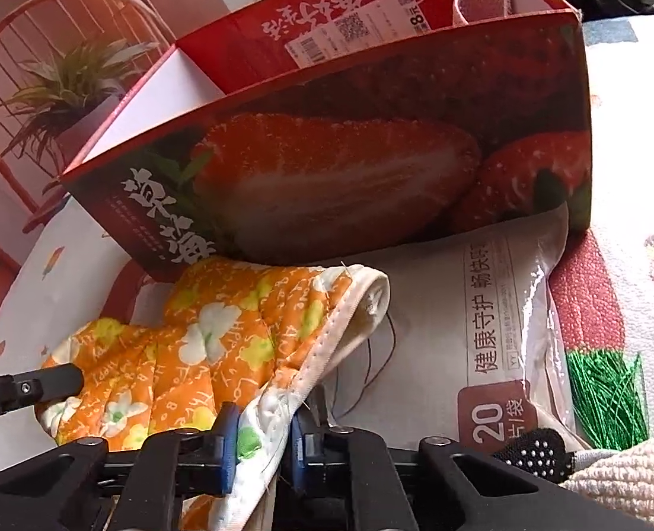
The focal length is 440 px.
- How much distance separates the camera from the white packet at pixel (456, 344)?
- 17.4 cm
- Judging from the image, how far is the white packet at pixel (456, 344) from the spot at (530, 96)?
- 11.3 cm
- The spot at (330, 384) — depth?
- 19.4 cm
